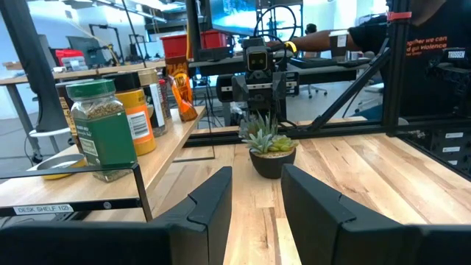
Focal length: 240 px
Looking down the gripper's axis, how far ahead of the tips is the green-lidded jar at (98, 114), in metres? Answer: Close to 0.137 metres.
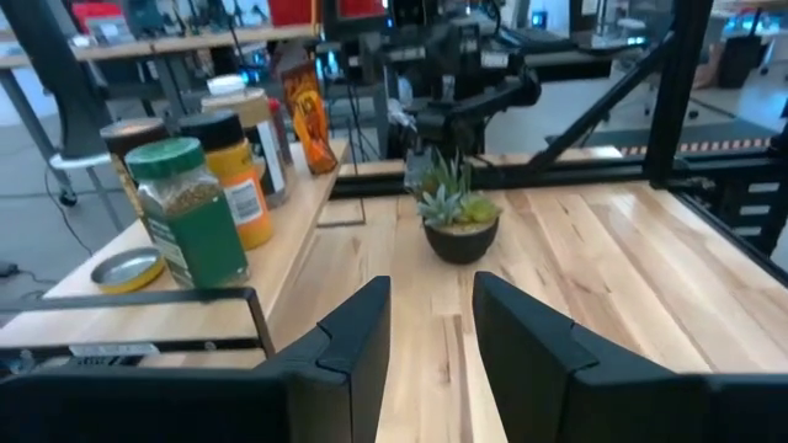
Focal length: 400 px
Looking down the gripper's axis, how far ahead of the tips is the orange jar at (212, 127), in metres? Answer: Close to 0.205 metres.
